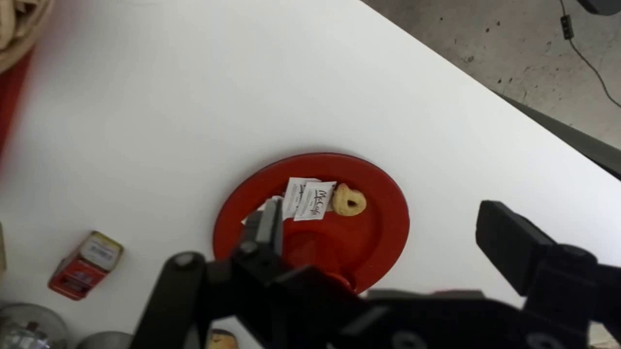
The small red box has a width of 5 cm.
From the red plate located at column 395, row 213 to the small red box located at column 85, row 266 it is 38 cm.
